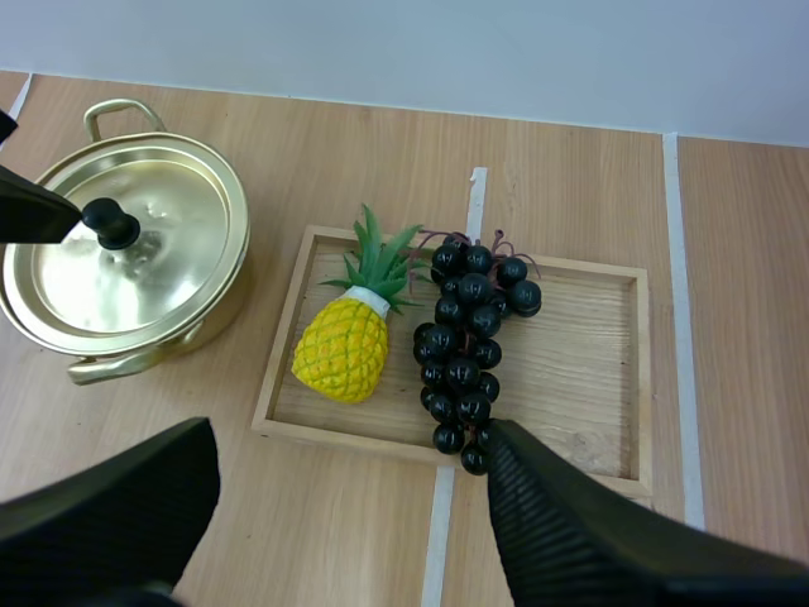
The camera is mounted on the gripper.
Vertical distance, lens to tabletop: 353 mm
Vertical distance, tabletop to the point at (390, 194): 0 mm
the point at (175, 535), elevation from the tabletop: 248 mm
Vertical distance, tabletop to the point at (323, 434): 23 mm
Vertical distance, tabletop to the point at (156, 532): 255 mm
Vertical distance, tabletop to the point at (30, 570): 284 mm
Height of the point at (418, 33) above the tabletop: 80 mm
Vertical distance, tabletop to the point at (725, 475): 0 mm
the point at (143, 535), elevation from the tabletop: 259 mm
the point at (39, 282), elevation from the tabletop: 69 mm
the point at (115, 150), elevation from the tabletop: 75 mm
